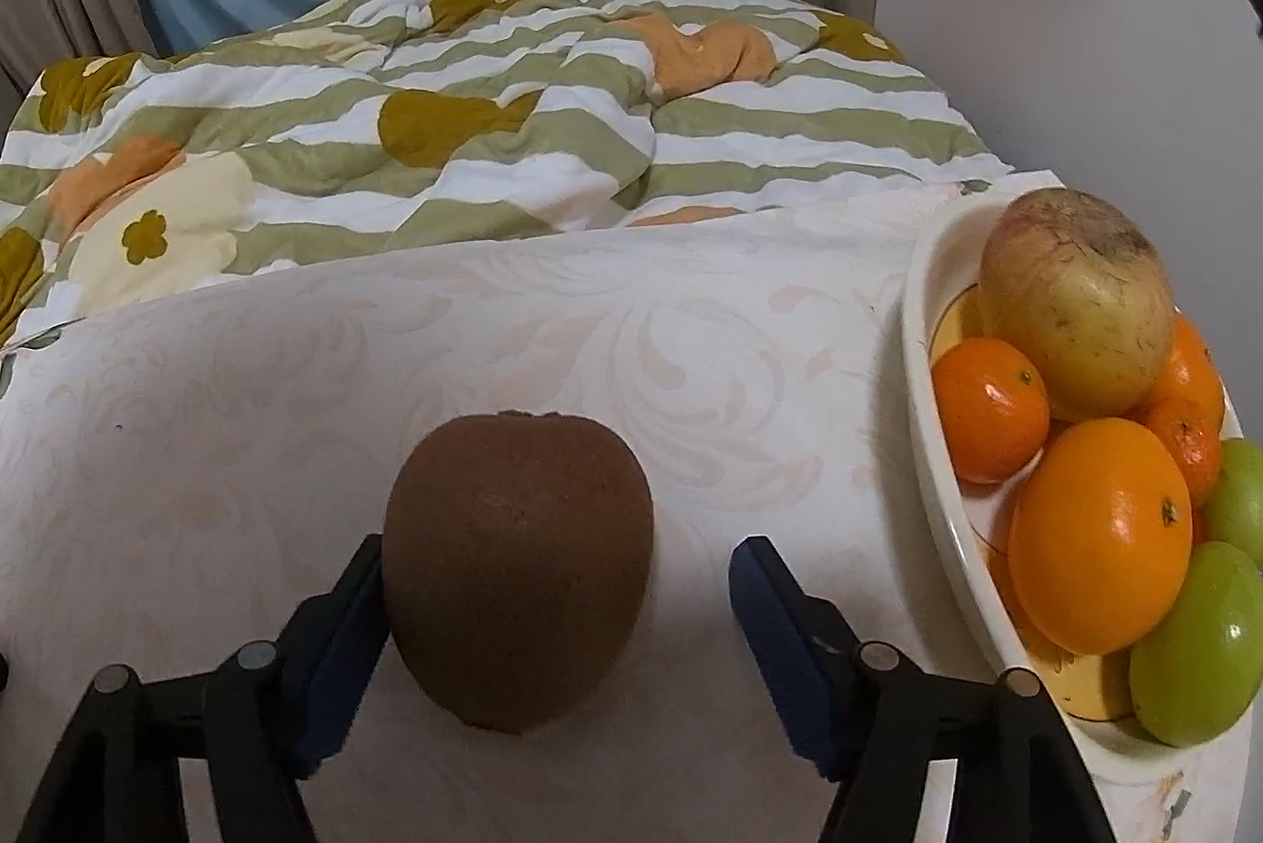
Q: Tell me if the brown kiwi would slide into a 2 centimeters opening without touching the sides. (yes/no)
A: No
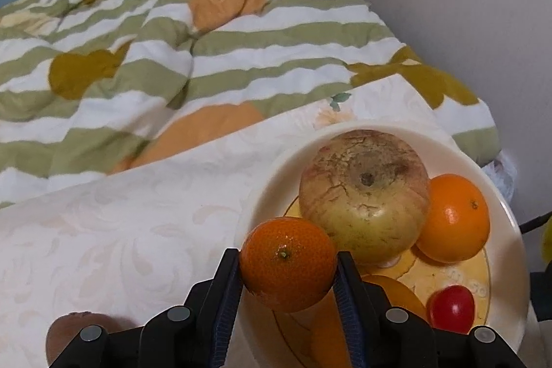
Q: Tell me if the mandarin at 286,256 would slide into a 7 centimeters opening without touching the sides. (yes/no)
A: Yes
